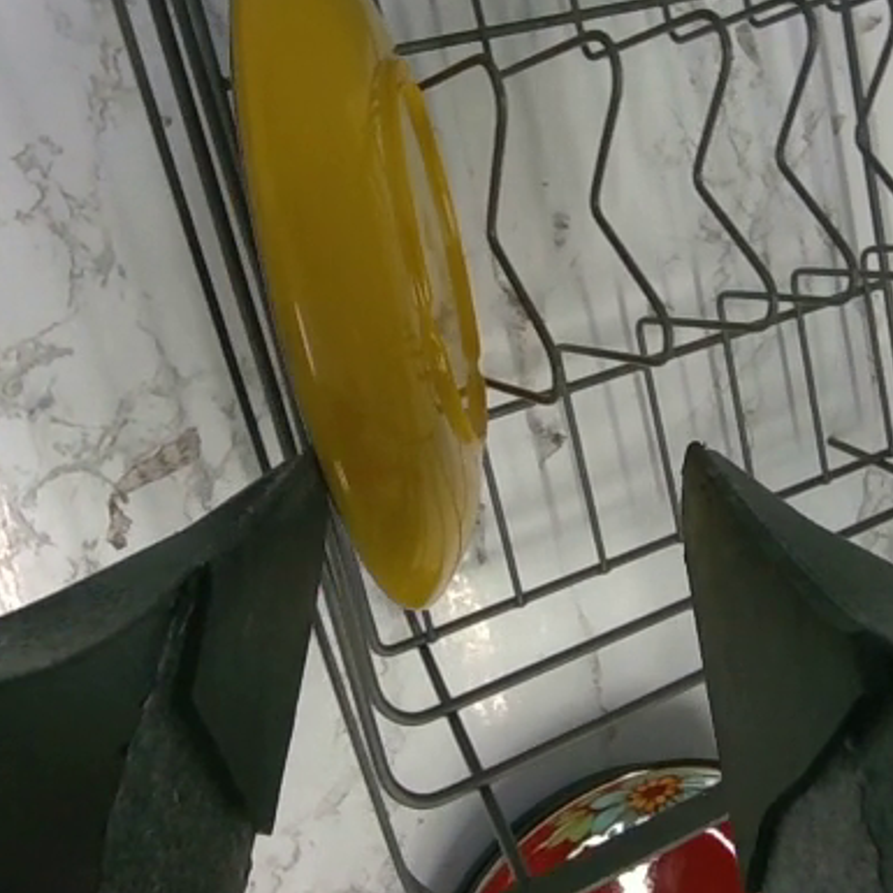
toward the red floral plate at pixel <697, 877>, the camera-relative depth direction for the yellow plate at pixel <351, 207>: farther
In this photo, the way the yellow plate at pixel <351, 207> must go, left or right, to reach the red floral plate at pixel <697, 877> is right.
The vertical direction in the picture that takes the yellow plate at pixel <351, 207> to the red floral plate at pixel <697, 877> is down.
